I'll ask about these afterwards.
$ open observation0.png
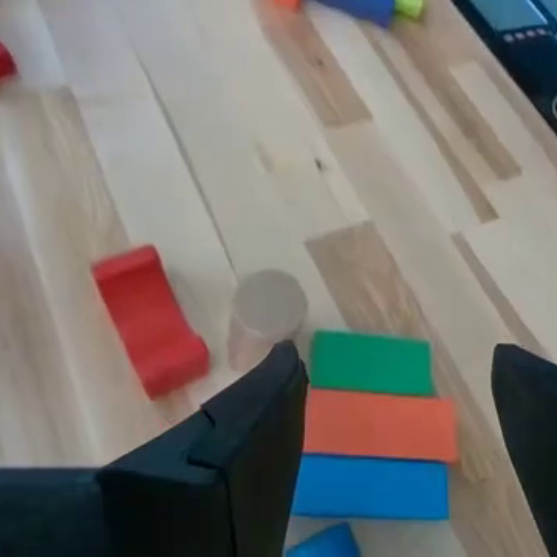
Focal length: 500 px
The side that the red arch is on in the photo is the left.
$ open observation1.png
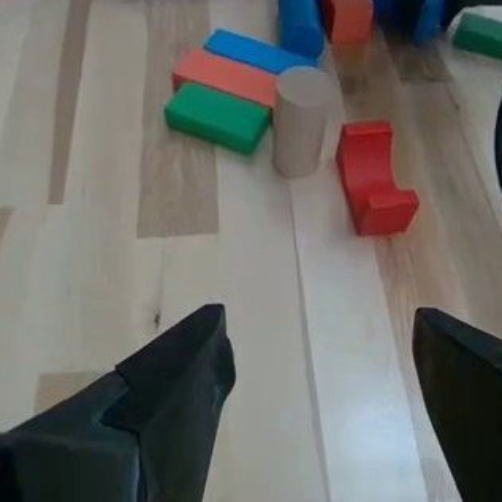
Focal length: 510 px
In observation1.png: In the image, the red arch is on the right.
